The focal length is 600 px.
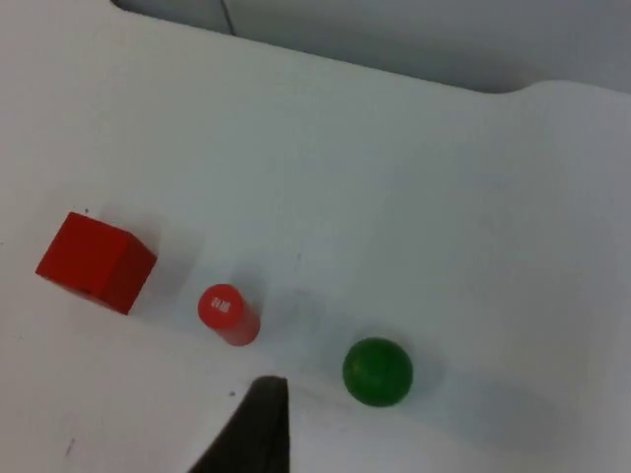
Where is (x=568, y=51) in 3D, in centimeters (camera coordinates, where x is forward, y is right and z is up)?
(44.2, 18.5, 14.7)

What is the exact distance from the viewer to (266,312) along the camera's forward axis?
41.9cm

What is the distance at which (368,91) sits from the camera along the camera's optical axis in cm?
47.7

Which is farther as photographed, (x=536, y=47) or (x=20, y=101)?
(x=20, y=101)

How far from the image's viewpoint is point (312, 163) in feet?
1.50

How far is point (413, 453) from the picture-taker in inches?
14.91

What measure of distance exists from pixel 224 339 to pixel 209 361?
0.03 m

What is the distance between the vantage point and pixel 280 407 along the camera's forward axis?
101mm

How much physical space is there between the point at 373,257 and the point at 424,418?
11.4 centimetres

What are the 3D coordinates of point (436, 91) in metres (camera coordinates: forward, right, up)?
(0.471, 0.095, 0.127)

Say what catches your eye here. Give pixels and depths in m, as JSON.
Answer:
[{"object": "ball", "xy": [377, 371], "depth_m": 0.361}, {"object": "cylinder", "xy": [228, 313], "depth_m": 0.360}, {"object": "cube", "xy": [95, 262], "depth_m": 0.388}]

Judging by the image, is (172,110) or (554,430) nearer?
(554,430)

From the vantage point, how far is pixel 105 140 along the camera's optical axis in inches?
18.94

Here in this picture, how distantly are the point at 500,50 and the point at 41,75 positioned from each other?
0.37 m

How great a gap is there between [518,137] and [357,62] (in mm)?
165

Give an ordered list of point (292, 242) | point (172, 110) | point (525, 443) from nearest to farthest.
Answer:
point (525, 443)
point (292, 242)
point (172, 110)

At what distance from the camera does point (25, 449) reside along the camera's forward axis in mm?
401

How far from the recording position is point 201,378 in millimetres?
407
